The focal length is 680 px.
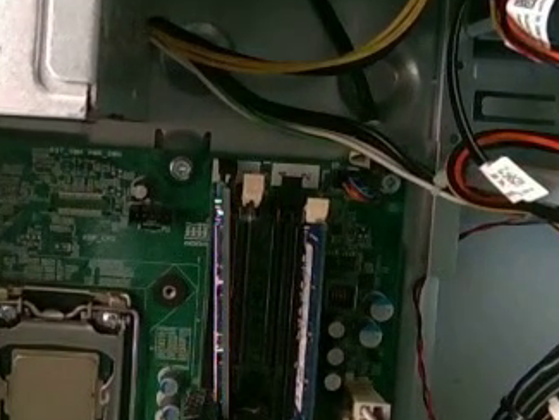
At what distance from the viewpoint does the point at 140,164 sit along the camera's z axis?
0.233 metres

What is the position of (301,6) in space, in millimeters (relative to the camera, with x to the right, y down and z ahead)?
(8, -73, 243)

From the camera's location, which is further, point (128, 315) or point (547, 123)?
point (547, 123)

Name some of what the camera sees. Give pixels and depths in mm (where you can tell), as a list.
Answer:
- ram (221, 298)
- blue strip (317, 298): 227 mm

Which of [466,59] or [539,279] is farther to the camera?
[539,279]

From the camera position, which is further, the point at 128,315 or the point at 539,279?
the point at 539,279

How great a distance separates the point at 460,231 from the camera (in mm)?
265

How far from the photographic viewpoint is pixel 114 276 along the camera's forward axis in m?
0.235

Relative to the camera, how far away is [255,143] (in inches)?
9.58

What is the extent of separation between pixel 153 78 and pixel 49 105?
0.500ft

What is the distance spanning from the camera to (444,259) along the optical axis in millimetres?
257

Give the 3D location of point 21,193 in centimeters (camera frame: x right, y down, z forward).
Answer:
(-8.9, -0.5, 22.8)

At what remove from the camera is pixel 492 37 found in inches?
9.65

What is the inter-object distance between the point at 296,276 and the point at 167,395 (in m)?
0.062

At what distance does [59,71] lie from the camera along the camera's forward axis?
90 mm

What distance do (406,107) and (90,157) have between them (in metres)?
0.115

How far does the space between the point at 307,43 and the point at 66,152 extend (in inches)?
3.70

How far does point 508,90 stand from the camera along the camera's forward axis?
25.2 centimetres
